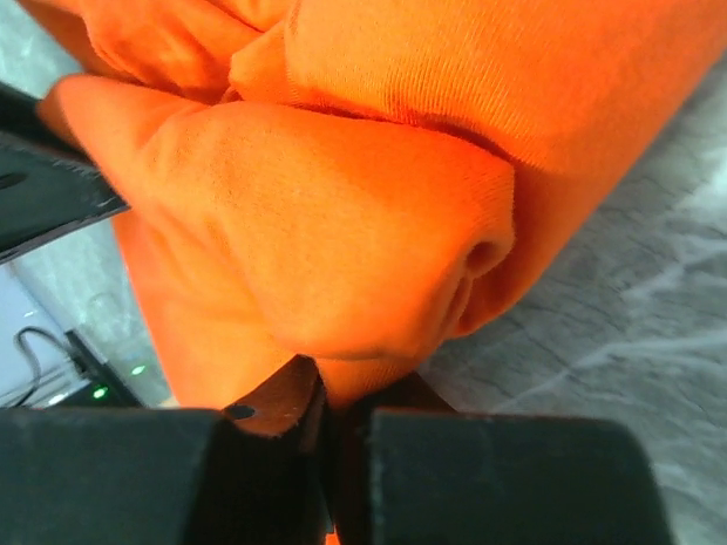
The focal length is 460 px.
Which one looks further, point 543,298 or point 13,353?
point 13,353

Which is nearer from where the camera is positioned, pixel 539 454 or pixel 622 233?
pixel 539 454

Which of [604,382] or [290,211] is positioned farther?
[604,382]

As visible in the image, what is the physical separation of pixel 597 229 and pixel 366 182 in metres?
0.050

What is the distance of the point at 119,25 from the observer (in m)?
0.136

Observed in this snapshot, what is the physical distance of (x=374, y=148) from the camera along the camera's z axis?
7.5cm

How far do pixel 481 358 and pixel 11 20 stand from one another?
29.8 centimetres

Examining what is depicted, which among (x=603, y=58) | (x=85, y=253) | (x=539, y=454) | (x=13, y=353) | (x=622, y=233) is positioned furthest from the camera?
(x=13, y=353)

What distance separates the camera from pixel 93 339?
50.5cm

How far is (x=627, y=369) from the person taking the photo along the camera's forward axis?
3.96 inches

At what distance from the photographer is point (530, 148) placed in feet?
0.234

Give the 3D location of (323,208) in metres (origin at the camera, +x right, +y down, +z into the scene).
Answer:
(-0.007, -0.011, 0.077)

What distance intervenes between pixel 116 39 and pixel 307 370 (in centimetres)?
11.9

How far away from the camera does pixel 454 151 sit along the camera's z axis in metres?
0.072

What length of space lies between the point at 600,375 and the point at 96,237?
32.7 centimetres

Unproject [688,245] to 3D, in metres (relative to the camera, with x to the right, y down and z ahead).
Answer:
(0.059, -0.005, 0.082)

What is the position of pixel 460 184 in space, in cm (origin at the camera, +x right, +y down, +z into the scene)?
(1.5, -1.3, 7.0)

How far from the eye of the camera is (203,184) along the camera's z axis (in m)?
0.093

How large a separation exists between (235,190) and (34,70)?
254 millimetres

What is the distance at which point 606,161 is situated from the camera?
0.236ft

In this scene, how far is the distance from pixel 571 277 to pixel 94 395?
534mm

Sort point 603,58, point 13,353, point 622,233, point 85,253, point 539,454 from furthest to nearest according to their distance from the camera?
point 13,353
point 85,253
point 622,233
point 603,58
point 539,454

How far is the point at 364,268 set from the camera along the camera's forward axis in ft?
0.243
